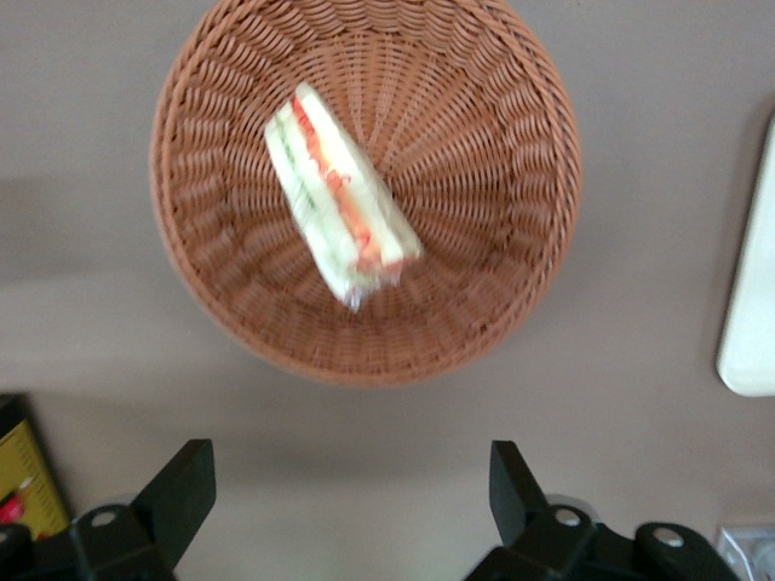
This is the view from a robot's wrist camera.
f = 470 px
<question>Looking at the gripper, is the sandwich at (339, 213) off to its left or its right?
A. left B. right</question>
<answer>A</answer>
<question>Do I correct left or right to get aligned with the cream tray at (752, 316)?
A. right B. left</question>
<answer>A</answer>
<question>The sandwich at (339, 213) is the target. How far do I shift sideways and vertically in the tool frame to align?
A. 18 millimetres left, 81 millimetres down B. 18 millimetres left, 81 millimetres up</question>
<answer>B</answer>
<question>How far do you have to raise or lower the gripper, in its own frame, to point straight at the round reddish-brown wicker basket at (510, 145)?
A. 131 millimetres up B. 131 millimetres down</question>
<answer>A</answer>
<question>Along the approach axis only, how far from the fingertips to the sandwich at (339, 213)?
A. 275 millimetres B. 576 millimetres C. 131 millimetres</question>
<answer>C</answer>
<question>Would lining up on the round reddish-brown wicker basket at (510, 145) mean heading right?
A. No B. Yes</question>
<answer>B</answer>
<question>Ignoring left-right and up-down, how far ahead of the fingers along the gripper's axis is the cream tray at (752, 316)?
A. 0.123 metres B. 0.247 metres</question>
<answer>B</answer>
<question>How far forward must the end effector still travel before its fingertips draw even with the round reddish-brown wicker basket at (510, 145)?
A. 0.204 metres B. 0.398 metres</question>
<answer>A</answer>
